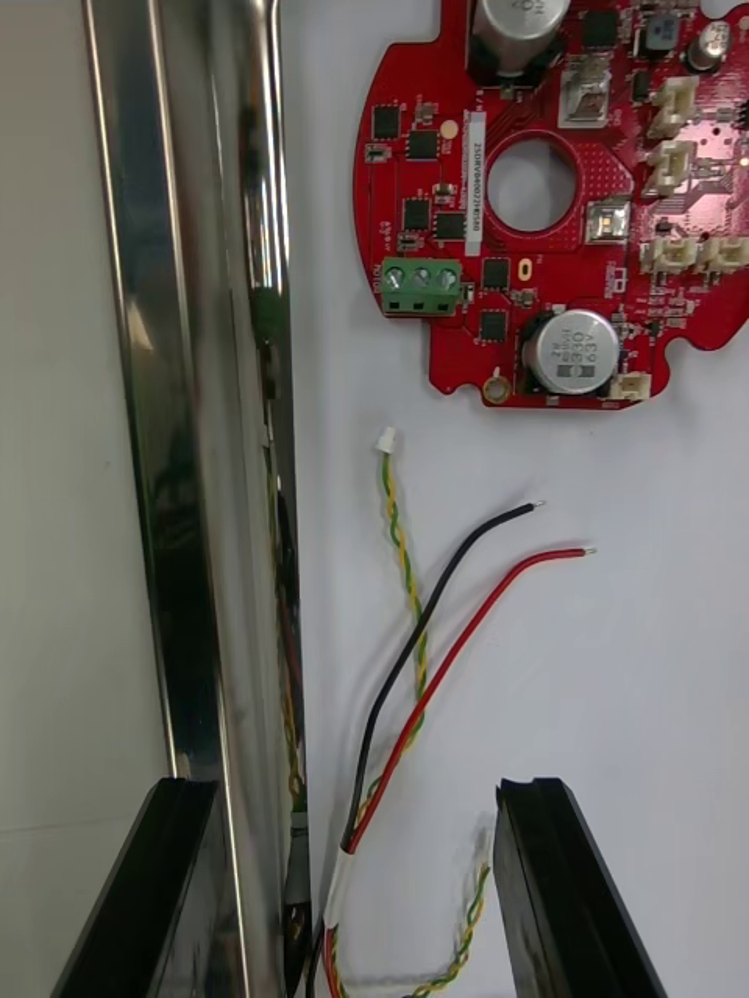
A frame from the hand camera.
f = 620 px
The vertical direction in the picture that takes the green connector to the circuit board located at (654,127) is up.
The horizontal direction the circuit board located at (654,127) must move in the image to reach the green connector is left.
